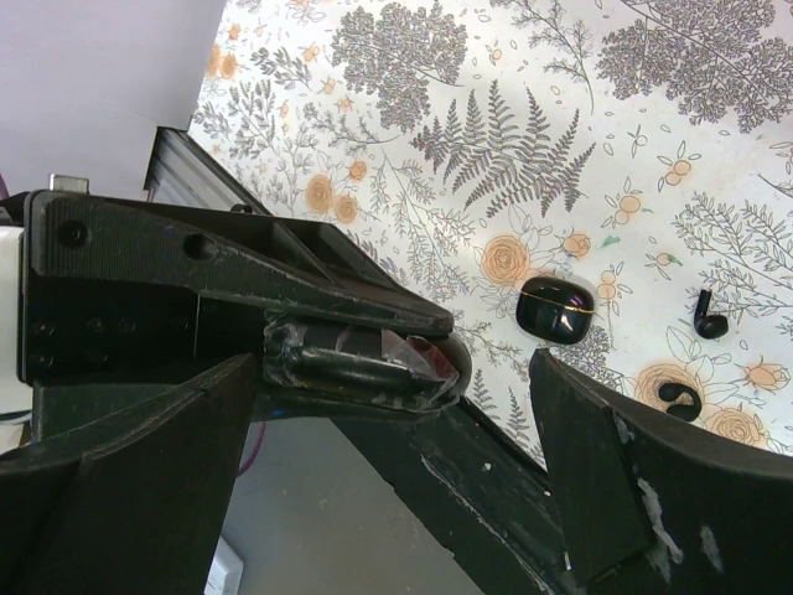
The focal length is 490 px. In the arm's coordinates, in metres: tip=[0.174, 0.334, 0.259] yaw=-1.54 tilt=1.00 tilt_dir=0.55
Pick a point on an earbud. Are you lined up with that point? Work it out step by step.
Earbud: at (709, 325)
Where the gripper would land, going straight down: (392, 365)
Offset right in the picture ~ 0.062 m
Offset up in the picture ~ -0.003 m
Picture right, in the arm's axes = (cos(yaw), sin(yaw)) = (cos(-1.54), sin(-1.54)) = (0.031, -1.000)
Picture up, in the arm's axes = (-sin(yaw), cos(yaw)) = (1.000, 0.031)
Move = offset right * picture right + offset up * picture up = 0.062 * (0.031, -1.000) + (-0.003) * (1.000, 0.031) = (-0.001, -0.062) m
New position = tip + move = (0.174, 0.334) + (-0.001, -0.062) = (0.173, 0.272) m
Distance to move = sqrt((-0.001)**2 + (-0.062)**2) = 0.062 m
Lined up (within 0.02 m)? 0.062 >= 0.02, so no
